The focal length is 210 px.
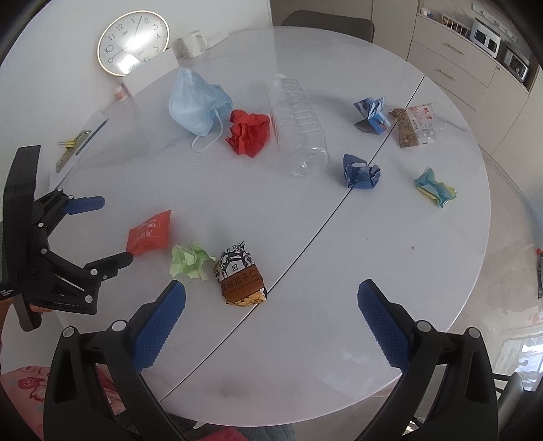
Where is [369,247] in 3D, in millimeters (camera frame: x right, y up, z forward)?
(112, -27, 219)

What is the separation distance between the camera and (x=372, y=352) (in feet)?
0.56

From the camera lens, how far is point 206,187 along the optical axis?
273 millimetres

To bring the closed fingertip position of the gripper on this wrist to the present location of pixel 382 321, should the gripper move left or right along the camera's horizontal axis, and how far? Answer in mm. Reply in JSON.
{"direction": "right", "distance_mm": 49}

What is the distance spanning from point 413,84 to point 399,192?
0.42 m

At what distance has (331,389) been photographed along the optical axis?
160 millimetres

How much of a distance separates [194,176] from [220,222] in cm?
9.0

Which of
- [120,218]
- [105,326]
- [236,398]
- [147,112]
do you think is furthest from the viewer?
[147,112]

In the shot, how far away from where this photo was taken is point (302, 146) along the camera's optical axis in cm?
21.4

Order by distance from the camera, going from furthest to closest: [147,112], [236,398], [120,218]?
[147,112], [120,218], [236,398]

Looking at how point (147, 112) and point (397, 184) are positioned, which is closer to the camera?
point (397, 184)

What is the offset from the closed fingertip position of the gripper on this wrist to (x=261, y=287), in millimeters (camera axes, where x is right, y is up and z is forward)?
(-10, -25, 67)

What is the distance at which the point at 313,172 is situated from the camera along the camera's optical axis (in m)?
0.26

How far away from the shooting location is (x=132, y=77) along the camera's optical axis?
1.362 ft

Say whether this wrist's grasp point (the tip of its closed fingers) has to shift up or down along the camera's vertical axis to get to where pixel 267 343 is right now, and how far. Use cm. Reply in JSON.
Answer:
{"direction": "down", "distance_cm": 8.6}

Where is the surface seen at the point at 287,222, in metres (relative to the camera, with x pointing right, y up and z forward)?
(0.019, 0.002, 0.242)

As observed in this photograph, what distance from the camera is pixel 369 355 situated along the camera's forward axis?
17.1cm

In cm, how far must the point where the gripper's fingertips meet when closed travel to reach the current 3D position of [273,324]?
9.5

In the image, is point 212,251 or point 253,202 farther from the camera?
point 253,202

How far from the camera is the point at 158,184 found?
11.33 inches

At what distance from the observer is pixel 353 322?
0.19 meters

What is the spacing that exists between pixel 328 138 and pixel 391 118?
154 millimetres

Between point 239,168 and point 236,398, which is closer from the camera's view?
point 236,398

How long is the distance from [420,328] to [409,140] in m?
0.31

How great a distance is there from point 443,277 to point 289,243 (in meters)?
0.21

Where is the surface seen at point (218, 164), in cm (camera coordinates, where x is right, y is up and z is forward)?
(-7.6, 8.7, 28.9)

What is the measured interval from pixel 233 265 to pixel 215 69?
0.54 metres
